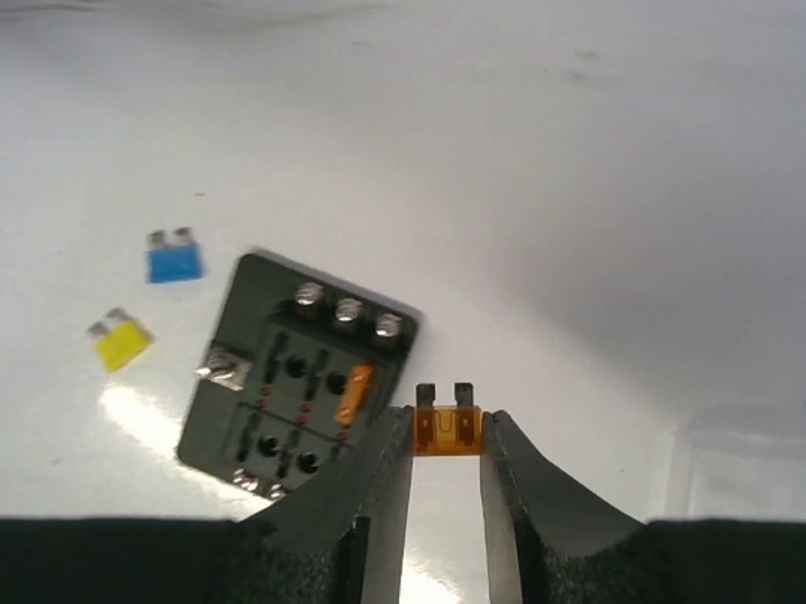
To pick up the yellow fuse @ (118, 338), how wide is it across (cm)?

2.0 cm

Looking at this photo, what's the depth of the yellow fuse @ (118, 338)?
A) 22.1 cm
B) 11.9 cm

A) 22.1 cm

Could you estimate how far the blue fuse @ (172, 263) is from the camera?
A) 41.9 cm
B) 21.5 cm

B) 21.5 cm

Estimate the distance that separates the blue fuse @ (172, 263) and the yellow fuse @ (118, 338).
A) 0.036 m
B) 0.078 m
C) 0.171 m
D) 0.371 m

A) 0.036 m

